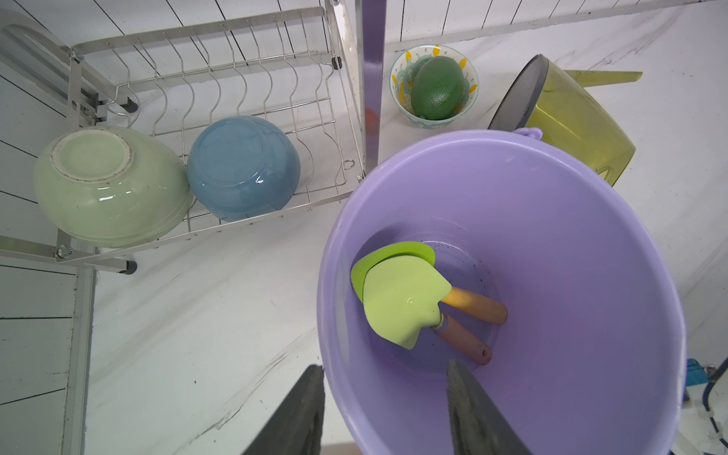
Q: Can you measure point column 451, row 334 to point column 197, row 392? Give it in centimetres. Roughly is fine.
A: Looks like 28 cm.
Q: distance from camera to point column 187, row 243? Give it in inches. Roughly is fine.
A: Depth: 13 in.
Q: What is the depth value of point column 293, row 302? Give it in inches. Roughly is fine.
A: Close to 12 in.
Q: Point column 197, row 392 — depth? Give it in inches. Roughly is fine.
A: 11 in.
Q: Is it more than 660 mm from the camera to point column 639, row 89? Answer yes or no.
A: No
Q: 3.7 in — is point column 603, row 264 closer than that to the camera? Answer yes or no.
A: No
